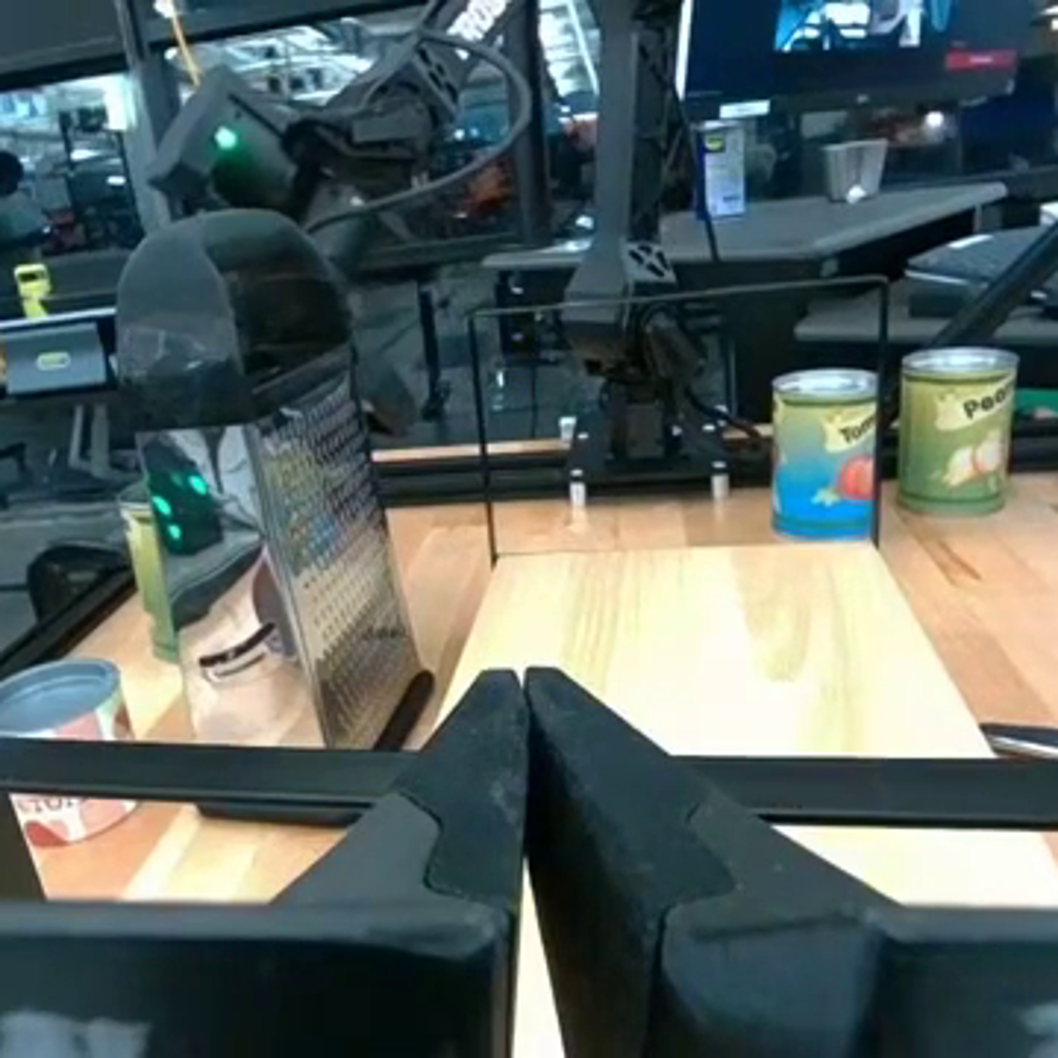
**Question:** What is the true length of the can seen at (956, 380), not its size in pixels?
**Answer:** 10.6 centimeters

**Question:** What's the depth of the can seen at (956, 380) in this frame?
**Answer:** 60.1 centimeters

